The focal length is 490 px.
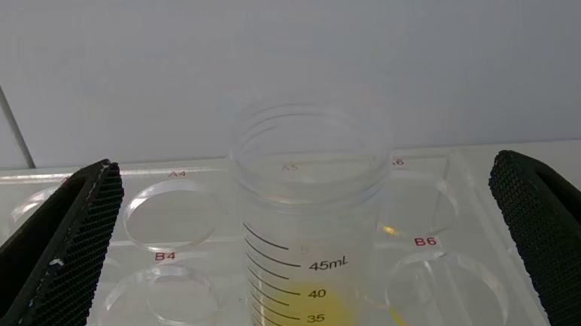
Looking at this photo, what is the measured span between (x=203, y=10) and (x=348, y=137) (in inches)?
4.23

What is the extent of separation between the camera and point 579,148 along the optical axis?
0.974ft

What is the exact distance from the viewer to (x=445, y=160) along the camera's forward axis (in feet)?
0.94

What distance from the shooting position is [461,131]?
0.960 feet

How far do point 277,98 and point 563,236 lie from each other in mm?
188

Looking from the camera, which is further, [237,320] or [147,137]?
[147,137]

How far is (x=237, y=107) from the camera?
0.876 feet

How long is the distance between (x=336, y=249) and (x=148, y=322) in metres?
0.12

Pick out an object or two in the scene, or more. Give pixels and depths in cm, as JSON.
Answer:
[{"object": "yellow-pigment tube", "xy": [302, 267], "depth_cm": 9.3}]

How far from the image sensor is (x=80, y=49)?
23.9 centimetres

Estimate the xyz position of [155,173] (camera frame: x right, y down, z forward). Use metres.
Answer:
(-0.071, 0.006, 0.252)

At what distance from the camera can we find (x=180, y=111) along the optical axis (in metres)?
0.27

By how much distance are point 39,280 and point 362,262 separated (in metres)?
0.06

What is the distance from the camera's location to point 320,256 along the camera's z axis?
9.1cm

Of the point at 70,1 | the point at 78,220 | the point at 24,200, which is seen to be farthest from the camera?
the point at 24,200

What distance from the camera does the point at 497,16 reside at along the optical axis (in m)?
0.25

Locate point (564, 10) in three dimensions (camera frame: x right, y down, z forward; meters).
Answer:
(0.135, -0.075, 0.251)

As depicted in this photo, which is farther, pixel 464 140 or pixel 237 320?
pixel 464 140
